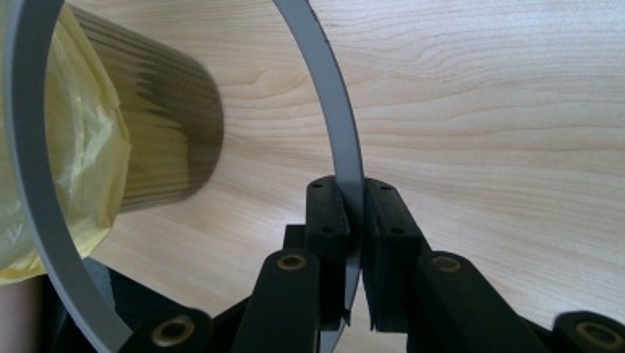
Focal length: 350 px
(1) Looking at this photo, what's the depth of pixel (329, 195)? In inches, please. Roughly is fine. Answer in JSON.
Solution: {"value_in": 4}
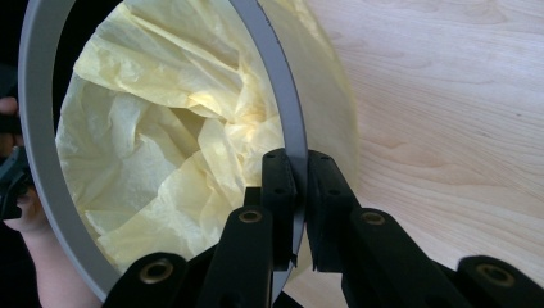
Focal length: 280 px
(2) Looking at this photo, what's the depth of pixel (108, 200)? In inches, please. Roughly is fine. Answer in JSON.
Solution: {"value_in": 9}
